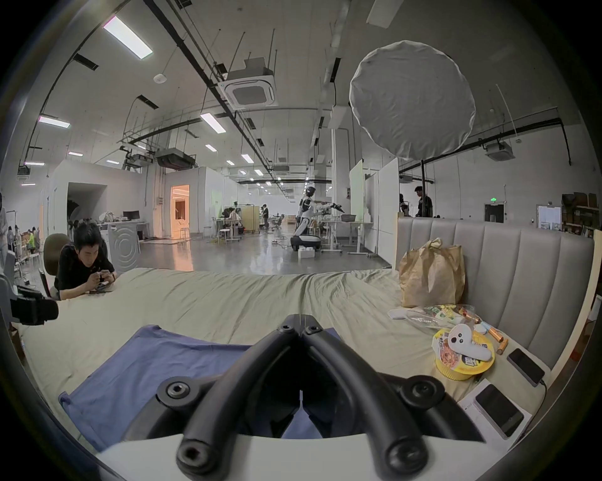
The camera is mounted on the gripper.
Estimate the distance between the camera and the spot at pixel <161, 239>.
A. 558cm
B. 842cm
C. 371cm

A

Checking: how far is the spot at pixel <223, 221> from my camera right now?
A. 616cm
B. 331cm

A

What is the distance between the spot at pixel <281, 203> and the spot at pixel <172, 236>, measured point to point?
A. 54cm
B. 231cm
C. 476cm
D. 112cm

C

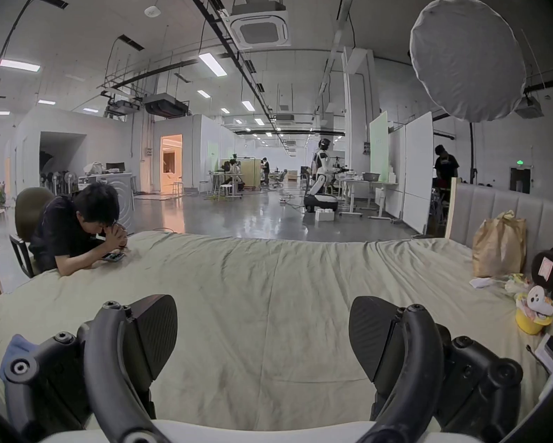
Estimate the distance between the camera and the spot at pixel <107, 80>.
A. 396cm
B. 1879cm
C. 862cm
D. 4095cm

A

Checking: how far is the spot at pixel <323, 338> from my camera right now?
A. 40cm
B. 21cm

A

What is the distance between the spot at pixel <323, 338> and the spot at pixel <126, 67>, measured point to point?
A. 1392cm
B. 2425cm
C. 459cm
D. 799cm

D

